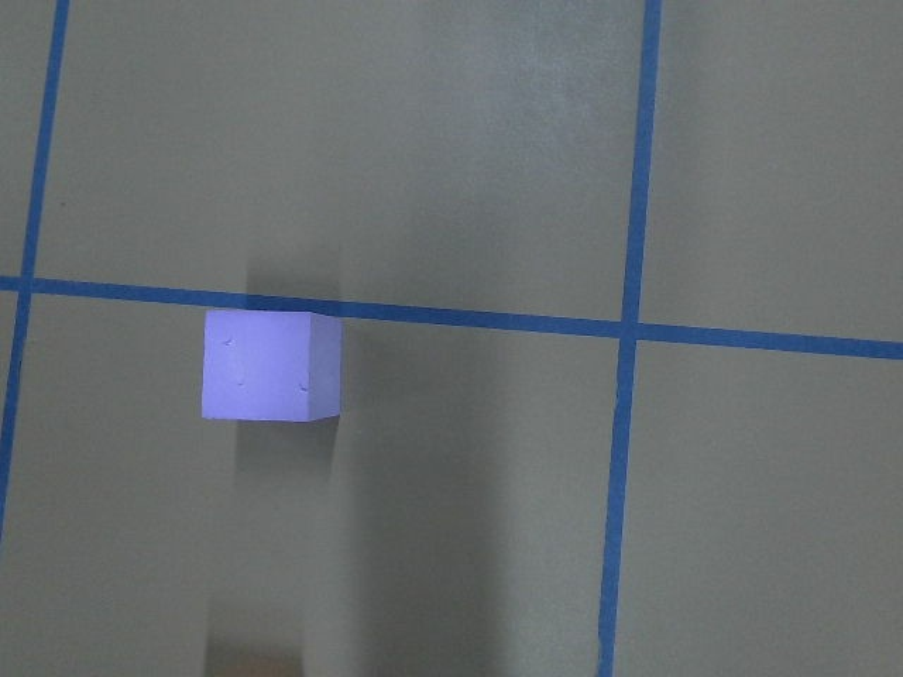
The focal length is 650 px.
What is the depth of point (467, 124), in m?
0.413
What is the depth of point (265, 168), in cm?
42.8
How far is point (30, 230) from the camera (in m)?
0.447
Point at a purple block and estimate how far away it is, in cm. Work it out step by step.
Location: (271, 363)
Edge pixels: (203, 364), (338, 367)
Size in the image = √((338 - 203)² + (367 - 364)²) = 135 px
Physical size ≈ 7.7 cm
Distance = focal length × physical size / size in the image = 650 × 7.7 / 135 = 37.1 cm
